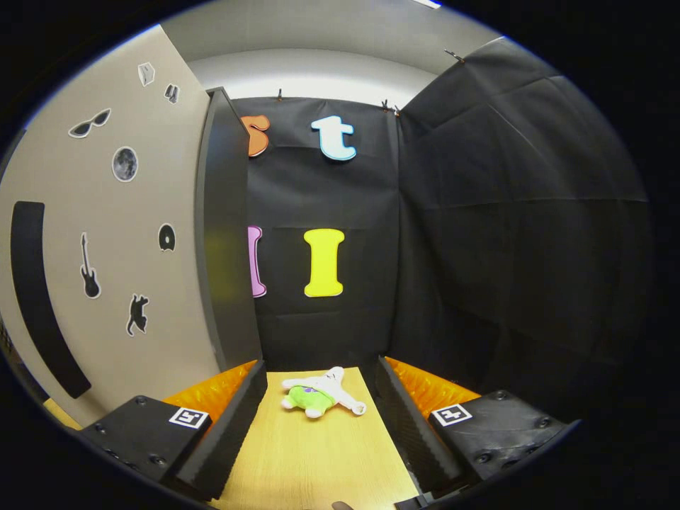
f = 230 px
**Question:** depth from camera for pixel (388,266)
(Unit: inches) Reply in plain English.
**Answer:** Looking through the camera, pixel (388,266) is about 36.1 inches away.

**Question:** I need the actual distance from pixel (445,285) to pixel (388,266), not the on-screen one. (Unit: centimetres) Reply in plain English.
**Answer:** Straight-line distance, pixel (445,285) to pixel (388,266): 28.0 centimetres.

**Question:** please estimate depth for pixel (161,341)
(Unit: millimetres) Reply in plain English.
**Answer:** Pixel (161,341) has a depth from the camera of 189 millimetres.

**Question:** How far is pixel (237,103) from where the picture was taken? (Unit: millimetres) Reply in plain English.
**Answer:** The estimated depth of pixel (237,103) from the camera is 706 millimetres.

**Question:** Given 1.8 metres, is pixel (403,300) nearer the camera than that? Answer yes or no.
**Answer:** Yes

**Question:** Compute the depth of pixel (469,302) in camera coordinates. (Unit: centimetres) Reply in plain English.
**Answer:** Pixel (469,302) is at a depth of 59.0 centimetres.

